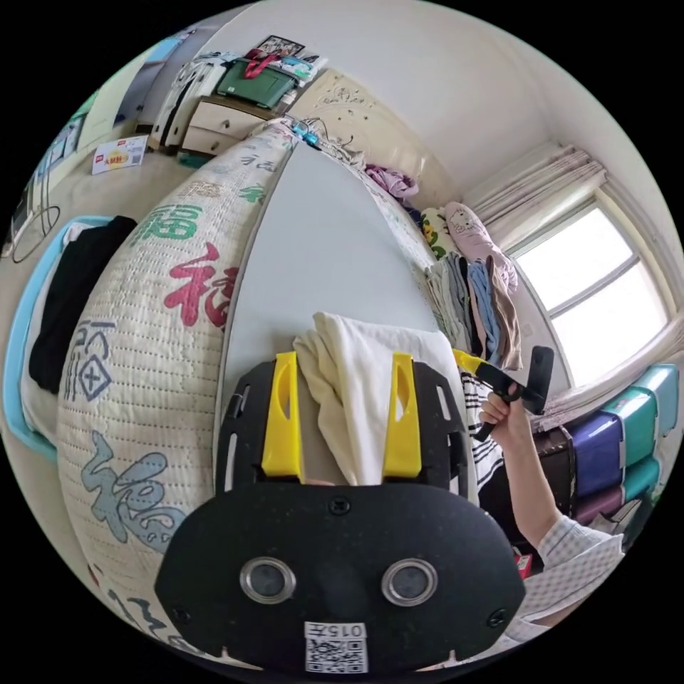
### I want to know how far the grey mat located at (x=313, y=235) is from the camera. Answer in a sentence.
It's 316 millimetres away.

### I want to know how far the white long sleeve located at (x=356, y=385) is from the camera. Answer in a sentence.
It's 179 millimetres away.

### I want to know how far the spot at (x=470, y=201) is from the camera. Answer in a sentence.
It's 1634 millimetres away.

### I want to know how far the spot at (x=333, y=246) is from the camera. Answer in a sentence.
It's 342 millimetres away.

### I want to know how far the spot at (x=266, y=198) is from the camera. Answer in a sentence.
It's 303 millimetres away.

